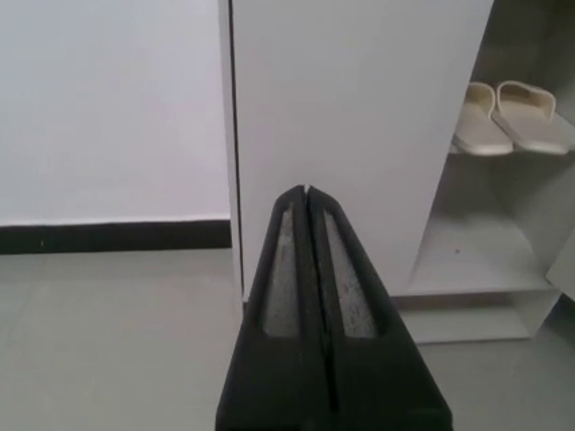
Input: Find out if the surface at (46, 30) is farther than 83 centimetres from the camera
Output: Nope.
Input: Find out if the surface at (124, 155) is farther than 98 centimetres from the camera
Output: Nope.
Input: Find out if the surface at (442, 305) is farther than 100 centimetres from the camera
Output: Nope.
